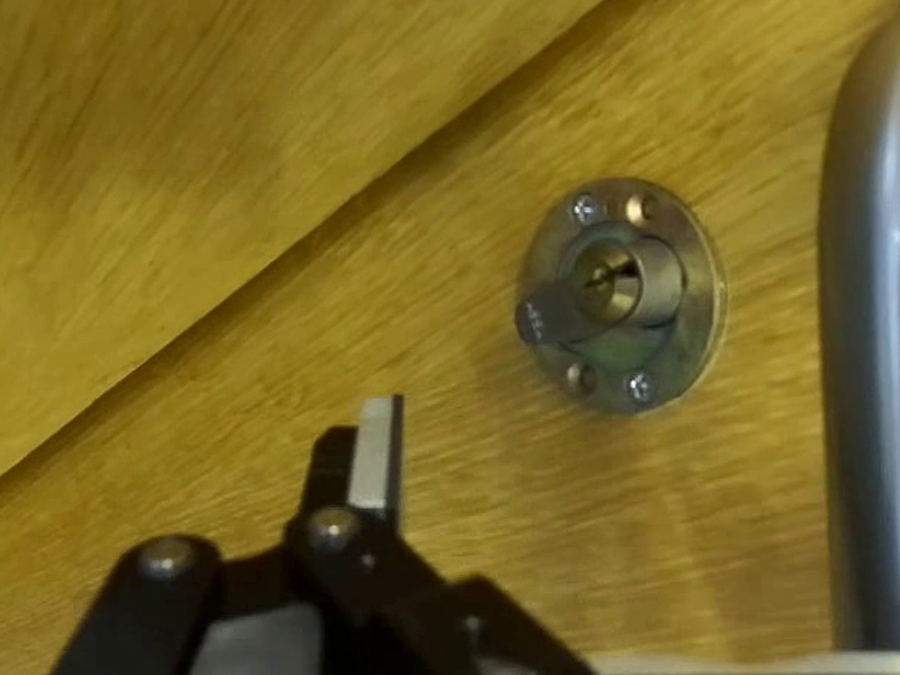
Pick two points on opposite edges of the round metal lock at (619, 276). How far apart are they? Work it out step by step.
Actual span ≈ 4.6 cm
Opposite edges: (619, 179), (619, 413)
Span in pixels = 413 - 179 = 234 px
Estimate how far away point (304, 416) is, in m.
0.275
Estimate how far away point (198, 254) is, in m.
0.243
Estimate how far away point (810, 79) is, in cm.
16.6
